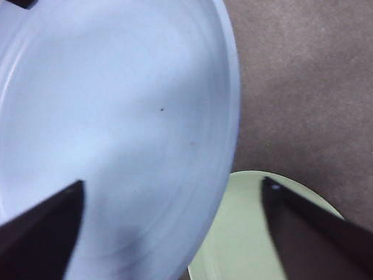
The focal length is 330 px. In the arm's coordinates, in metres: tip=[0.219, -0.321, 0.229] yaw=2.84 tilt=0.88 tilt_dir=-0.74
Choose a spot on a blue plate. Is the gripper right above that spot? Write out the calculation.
Blue plate: at (93, 114)
Going straight down, the gripper lands at: (178, 188)
Gap right in the image: about -0.054 m
Gap up in the image: about 0.030 m
Image right, in the arm's axes = (cos(yaw), sin(yaw)) = (cos(2.84), sin(2.84)) = (-0.955, 0.297)
Image up, in the arm's axes = (-sin(yaw), cos(yaw)) = (-0.297, -0.955)
Move = gap right * image right + gap up * image up = -0.054 * (-0.955, 0.297) + 0.030 * (-0.297, -0.955) = (0.043, -0.045) m
Target = tip + move = (0.219, -0.321) + (0.043, -0.045) = (0.262, -0.366) m
Distance to move = sqrt(0.043^2 + (-0.045)^2) = 0.062 m
Lined up (within 0.02 m)? 0.062 >= 0.02, so no
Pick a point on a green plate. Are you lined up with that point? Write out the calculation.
Green plate: at (240, 238)
Going straight down, the gripper lands at: (178, 188)
Gap right in the image: about -0.119 m, after correcting for the viewing angle (in raw pixels, the point is right of the landing spot)
Gap up in the image: about -0.106 m
Image right, in the arm's axes = (cos(yaw), sin(yaw)) = (cos(2.84), sin(2.84)) = (-0.955, 0.297)
Image up, in the arm's axes = (-sin(yaw), cos(yaw)) = (-0.297, -0.955)
Move = gap right * image right + gap up * image up = -0.119 * (-0.955, 0.297) + (-0.106) * (-0.297, -0.955) = (0.145, 0.066) m
Target = tip + move = (0.219, -0.321) + (0.145, 0.066) = (0.364, -0.255) m
Distance to move = sqrt(0.145^2 + 0.066^2) = 0.159 m
Lined up (within 0.02 m)? 0.159 >= 0.02, so no
